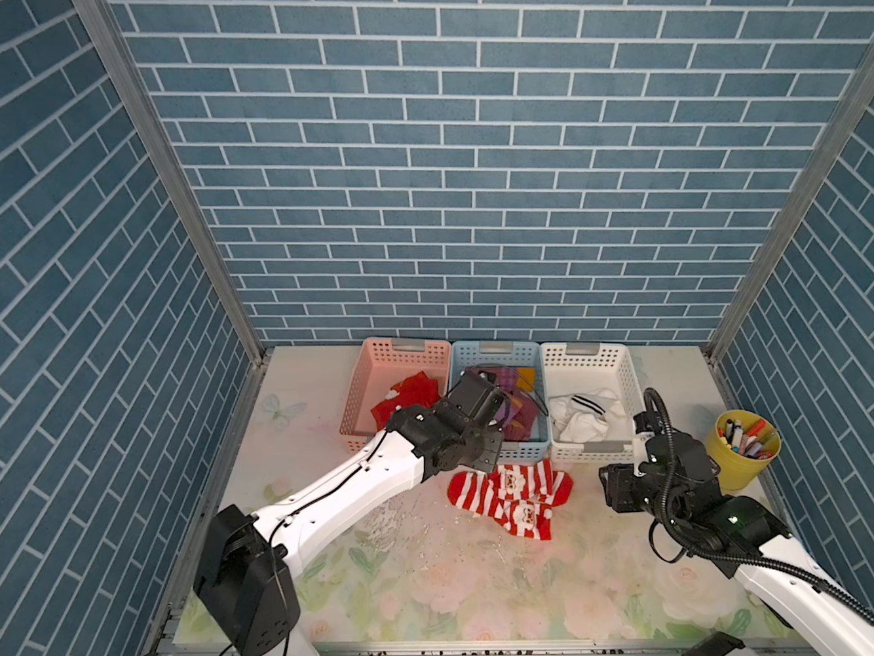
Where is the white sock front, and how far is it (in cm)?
(601, 402), 107.3 cm
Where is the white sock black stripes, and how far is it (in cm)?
(587, 421), 100.5 cm
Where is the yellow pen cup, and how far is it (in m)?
(744, 443), 0.924 m
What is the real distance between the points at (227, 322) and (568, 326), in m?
0.825
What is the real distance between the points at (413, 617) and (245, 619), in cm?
45.1
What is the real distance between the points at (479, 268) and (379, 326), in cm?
30.5
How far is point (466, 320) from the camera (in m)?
1.202
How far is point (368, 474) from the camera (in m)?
0.513
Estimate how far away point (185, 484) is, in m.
0.967
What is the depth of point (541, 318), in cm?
119.0
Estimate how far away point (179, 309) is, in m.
0.950
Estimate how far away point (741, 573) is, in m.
0.523
